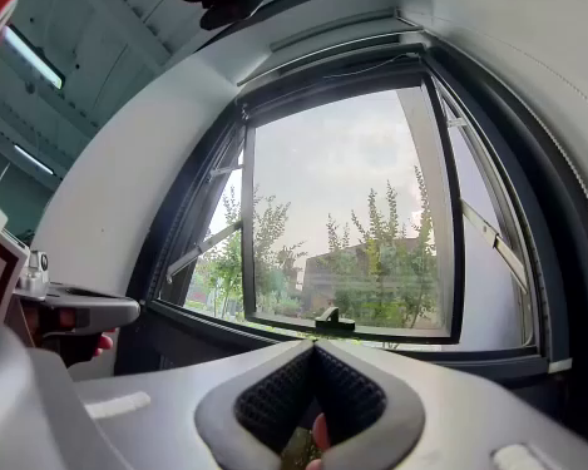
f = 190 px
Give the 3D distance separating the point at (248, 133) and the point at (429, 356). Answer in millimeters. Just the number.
846
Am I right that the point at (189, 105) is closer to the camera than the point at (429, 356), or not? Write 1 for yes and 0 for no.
0
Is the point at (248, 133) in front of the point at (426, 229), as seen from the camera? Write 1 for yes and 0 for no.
0
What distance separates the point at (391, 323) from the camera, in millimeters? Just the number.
459
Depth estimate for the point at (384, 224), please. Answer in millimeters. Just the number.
495
